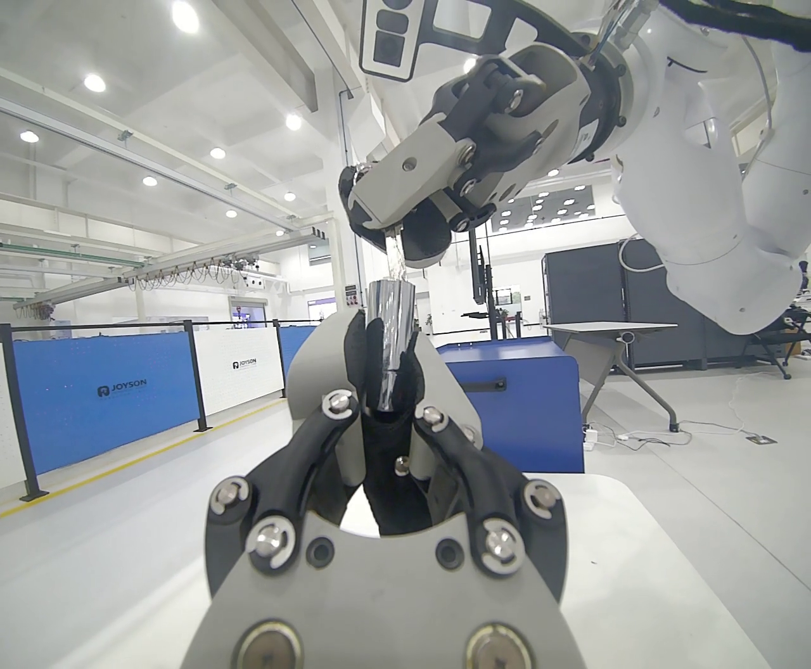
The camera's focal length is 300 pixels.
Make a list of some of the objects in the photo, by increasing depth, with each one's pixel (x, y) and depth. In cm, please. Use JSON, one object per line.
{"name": "white folding table", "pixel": [631, 599], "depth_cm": 28.3}
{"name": "blue box", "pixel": [534, 423], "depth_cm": 60.6}
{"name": "white folding table", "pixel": [597, 347], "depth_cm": 230.6}
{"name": "blue barrier panel", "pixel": [83, 398], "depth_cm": 247.3}
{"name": "dark gray cabinet", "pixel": [587, 284], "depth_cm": 386.3}
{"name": "white barrier panel", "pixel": [236, 367], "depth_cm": 390.0}
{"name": "blue barrier panel", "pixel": [292, 337], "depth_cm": 496.9}

